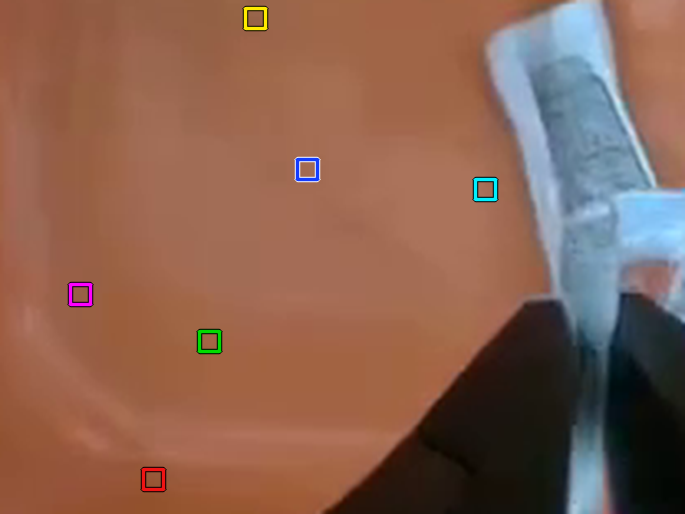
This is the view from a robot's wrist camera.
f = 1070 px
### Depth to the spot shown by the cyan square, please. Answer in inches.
Close to 6.5 inches.

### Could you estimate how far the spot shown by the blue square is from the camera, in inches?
I'd say 6.5 inches.

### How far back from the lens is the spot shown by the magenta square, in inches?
I'd estimate 7.0 inches.

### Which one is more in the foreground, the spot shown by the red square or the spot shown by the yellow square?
Closer: the spot shown by the yellow square

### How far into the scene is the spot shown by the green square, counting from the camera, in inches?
The camera is 7.0 inches from the spot shown by the green square.

